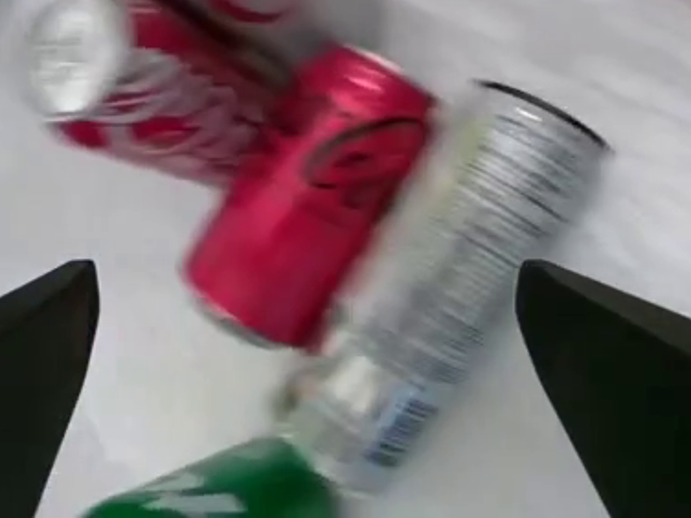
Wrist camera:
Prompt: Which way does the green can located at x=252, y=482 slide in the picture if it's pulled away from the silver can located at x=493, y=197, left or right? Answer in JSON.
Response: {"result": "left"}

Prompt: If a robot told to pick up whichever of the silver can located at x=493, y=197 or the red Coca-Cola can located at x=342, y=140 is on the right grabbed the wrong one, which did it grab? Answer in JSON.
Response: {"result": "the red Coca-Cola can"}

